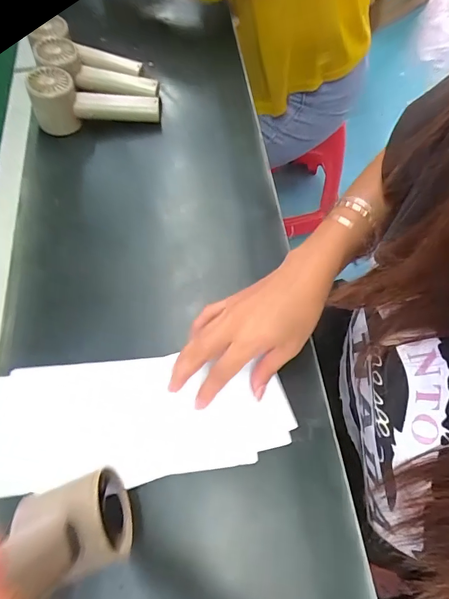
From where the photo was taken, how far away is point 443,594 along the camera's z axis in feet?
0.604

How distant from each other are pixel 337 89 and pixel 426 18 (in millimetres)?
1425

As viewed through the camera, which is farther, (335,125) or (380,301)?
(335,125)

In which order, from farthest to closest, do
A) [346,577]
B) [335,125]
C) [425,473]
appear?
[335,125]
[346,577]
[425,473]

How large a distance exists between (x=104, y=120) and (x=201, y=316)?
0.323 m

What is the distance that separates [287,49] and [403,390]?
2.542 ft

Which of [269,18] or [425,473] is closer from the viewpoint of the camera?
[425,473]

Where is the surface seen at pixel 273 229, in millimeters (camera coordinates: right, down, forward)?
(56, -79, 404)

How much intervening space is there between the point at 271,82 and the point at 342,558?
0.963 meters

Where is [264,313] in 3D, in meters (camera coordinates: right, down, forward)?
(0.034, 0.012, 0.306)

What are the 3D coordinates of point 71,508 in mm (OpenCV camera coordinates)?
(-93, 127, 217)

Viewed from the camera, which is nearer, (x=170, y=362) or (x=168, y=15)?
(x=170, y=362)

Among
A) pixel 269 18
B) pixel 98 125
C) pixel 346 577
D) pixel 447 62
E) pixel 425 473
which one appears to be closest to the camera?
pixel 425 473

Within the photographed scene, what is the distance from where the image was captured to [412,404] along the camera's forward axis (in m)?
0.230

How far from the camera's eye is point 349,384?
0.335 m

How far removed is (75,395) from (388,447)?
10.71 inches

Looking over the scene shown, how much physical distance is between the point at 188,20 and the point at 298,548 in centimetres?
79.4

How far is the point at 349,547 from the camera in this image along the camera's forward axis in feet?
0.938

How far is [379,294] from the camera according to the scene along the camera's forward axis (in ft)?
0.789

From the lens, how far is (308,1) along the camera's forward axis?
57.2cm

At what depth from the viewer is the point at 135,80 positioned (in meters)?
0.494

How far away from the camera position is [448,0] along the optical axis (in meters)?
1.665

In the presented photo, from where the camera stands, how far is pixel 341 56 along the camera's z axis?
800 millimetres
